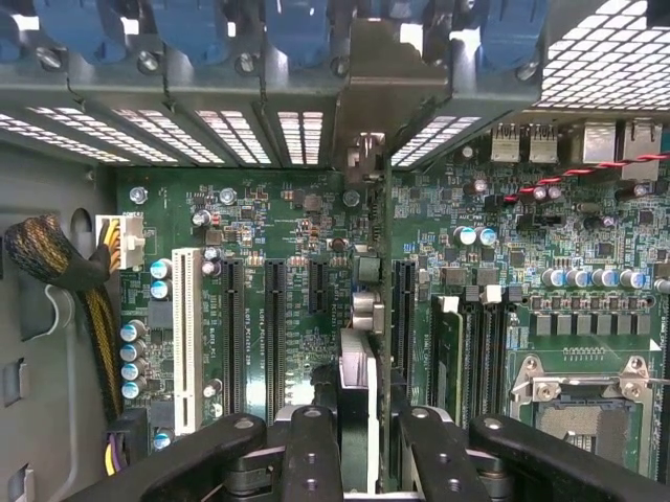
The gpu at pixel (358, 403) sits 12.1 centimetres from the camera.
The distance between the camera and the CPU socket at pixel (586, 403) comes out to 21.0 centimetres.
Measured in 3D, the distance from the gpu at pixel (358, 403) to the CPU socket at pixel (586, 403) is 15.5 centimetres.
